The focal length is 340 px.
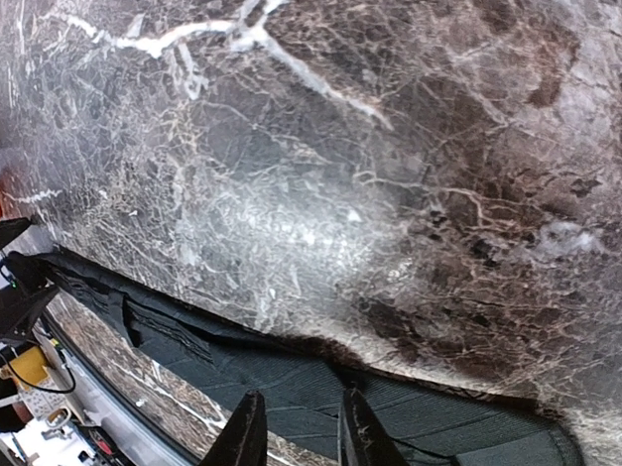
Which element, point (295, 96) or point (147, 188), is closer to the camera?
point (295, 96)

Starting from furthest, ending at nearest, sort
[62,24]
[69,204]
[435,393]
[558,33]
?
[69,204] > [62,24] > [435,393] > [558,33]

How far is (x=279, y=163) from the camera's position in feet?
0.314

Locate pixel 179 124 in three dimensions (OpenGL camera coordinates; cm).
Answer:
(-4.6, 3.8, -10.9)

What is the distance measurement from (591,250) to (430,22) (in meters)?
0.064

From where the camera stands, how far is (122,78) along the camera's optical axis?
11.6 cm

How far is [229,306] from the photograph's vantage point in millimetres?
134

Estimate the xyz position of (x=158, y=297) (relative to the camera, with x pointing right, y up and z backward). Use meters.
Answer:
(-0.079, -0.034, -0.163)

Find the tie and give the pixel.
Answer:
(320, 381)

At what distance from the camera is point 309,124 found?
86 millimetres

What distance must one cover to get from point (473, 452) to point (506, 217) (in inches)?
3.59

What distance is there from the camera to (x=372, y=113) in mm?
77

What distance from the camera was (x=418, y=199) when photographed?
8.0 cm

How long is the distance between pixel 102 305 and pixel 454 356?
228mm

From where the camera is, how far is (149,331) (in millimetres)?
181

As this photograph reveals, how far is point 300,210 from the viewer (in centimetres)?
9.8

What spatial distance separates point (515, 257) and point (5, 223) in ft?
1.289

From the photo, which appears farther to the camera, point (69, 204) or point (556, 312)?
point (69, 204)
